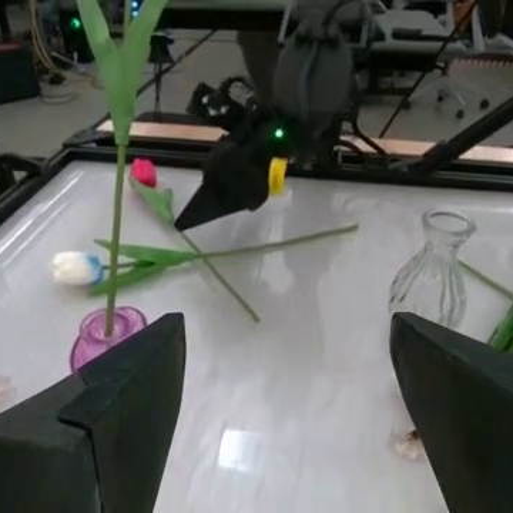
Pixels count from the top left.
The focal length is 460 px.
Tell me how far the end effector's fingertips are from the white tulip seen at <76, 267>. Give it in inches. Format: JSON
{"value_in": 14.4}
